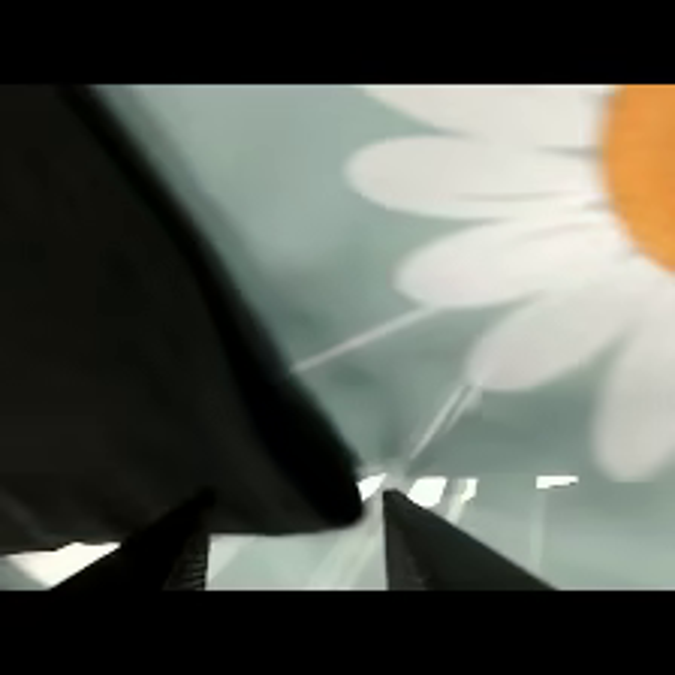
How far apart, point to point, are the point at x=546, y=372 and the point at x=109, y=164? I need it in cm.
11.3 cm
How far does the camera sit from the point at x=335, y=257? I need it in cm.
15.5 cm
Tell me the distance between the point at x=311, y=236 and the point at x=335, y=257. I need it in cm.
0.7 cm
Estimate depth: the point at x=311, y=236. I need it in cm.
15.5 cm
